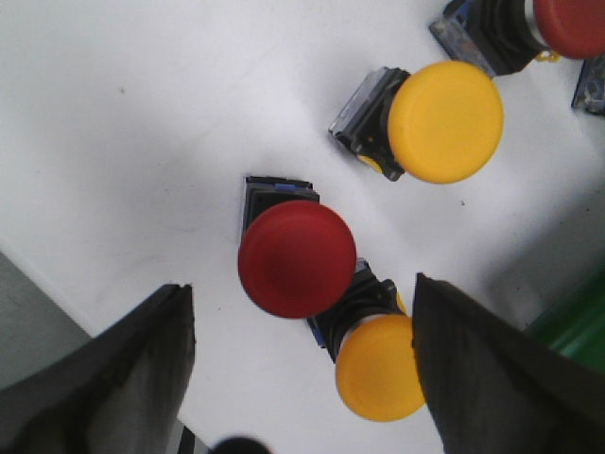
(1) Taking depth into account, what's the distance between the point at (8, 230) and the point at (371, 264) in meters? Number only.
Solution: 0.164
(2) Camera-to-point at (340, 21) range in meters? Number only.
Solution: 0.208
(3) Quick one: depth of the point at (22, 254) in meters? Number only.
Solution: 0.199
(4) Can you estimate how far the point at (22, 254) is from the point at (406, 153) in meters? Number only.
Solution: 0.165
